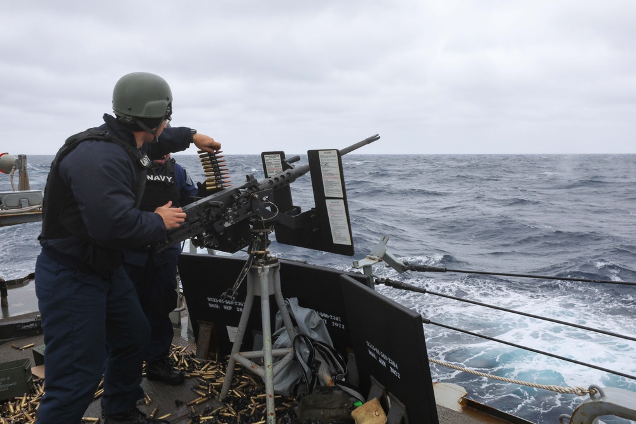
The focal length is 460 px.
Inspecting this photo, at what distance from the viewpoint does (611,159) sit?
69312mm

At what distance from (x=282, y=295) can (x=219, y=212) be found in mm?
856

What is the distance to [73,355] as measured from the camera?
2.53 metres

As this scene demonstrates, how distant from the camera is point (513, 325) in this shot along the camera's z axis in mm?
8789

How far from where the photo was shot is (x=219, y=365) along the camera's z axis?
4.12 m

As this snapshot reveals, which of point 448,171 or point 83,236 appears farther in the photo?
point 448,171

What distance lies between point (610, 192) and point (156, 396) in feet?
93.1

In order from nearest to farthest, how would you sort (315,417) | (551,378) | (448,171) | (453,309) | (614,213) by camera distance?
(315,417) → (551,378) → (453,309) → (614,213) → (448,171)

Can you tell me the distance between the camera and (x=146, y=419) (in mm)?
3195

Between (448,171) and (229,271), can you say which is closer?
(229,271)

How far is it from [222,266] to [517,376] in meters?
5.40

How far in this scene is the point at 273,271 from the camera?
3256 millimetres

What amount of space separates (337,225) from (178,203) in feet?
4.32

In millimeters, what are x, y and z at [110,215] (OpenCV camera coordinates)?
(-1001, 18, 2213)

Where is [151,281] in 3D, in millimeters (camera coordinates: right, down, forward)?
(-1345, 564, 3697)

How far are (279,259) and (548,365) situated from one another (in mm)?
5824

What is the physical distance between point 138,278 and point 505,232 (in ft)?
48.4

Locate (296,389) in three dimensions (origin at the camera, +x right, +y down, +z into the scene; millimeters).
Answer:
(-163, 1363, 3512)

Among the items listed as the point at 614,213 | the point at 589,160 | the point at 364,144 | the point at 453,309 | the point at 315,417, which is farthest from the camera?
the point at 589,160

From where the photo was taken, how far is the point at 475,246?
14680mm

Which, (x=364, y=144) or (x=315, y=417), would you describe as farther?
(x=364, y=144)

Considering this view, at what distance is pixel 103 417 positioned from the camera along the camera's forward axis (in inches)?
130

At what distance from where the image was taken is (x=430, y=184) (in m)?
28.8
